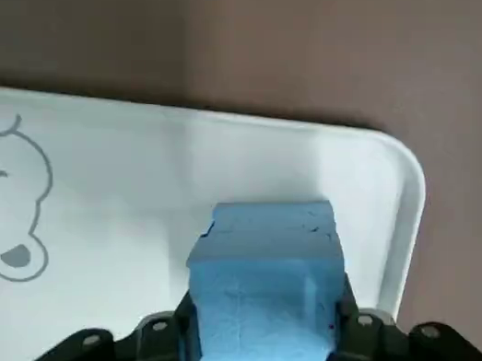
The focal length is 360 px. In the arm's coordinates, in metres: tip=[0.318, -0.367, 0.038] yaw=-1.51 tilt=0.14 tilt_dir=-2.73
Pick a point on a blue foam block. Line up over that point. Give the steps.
Blue foam block: pixel (268, 260)
Going straight down, the gripper lands at: (274, 289)
Offset right in the image ~ -0.001 m
Offset up in the image ~ 0.026 m
Image right, in the arm's axes = (cos(yaw), sin(yaw)) = (cos(-1.51), sin(-1.51)) = (0.061, -0.998)
Image up, in the arm's axes = (-sin(yaw), cos(yaw)) = (0.998, 0.061)
Move = offset right * image right + offset up * image up = -0.001 * (0.061, -0.998) + 0.026 * (0.998, 0.061) = (0.026, 0.003) m
Goal = tip + move = (0.318, -0.367) + (0.026, 0.003) = (0.344, -0.364) m
Length of the move = sqrt(0.026**2 + 0.003**2) = 0.026 m
Lined up already (within 0.02 m)? 0.026 >= 0.02, so no
